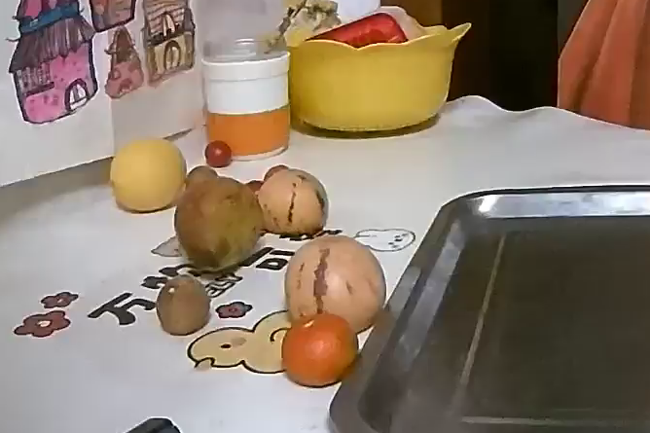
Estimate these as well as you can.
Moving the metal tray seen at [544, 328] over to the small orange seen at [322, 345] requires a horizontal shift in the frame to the left.
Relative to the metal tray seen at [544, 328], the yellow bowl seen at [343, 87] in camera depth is farther.
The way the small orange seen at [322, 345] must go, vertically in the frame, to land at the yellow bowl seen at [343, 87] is up.
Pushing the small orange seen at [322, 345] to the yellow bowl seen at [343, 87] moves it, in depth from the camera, farther
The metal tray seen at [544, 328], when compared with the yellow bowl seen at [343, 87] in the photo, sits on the right.
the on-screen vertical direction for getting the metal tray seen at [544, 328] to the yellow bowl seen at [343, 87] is up
